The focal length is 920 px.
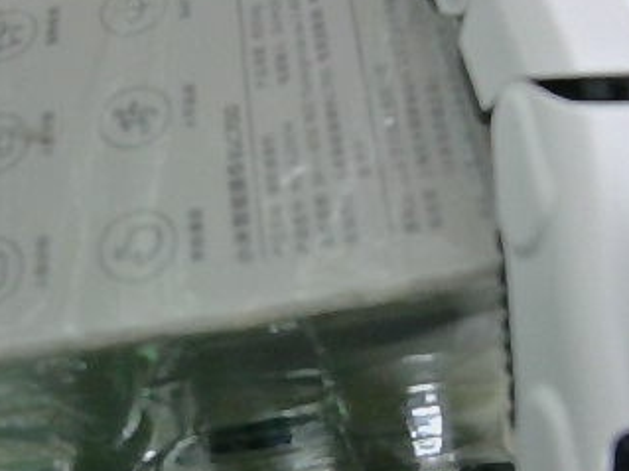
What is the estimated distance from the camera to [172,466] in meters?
0.152

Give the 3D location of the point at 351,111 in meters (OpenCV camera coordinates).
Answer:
(0.005, -0.016, 0.122)

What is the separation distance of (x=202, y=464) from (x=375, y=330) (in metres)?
0.053

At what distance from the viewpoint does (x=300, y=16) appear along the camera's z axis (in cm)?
13.2

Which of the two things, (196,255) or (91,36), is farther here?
(91,36)

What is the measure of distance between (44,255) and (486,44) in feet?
0.207

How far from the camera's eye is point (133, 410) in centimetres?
13.1

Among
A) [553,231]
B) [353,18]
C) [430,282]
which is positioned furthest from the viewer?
[353,18]

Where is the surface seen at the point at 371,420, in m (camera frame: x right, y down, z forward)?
(0.009, 0.029, 0.143)

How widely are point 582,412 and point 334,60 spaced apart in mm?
67

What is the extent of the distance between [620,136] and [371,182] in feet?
0.124

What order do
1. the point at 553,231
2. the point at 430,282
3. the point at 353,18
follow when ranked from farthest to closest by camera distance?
the point at 353,18 > the point at 430,282 > the point at 553,231

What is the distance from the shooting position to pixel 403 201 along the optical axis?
0.372 feet

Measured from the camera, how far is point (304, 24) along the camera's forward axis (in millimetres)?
131

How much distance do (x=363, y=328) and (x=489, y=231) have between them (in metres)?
0.021

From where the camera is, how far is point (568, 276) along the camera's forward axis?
8.0cm

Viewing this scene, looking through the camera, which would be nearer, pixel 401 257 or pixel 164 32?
pixel 401 257

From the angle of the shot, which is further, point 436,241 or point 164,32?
point 164,32

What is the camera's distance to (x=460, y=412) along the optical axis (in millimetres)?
144

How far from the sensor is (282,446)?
0.488 ft

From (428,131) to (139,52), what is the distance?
47 mm

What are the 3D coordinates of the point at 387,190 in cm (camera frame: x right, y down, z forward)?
(0.9, -0.6, 11.5)

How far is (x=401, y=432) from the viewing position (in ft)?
0.487
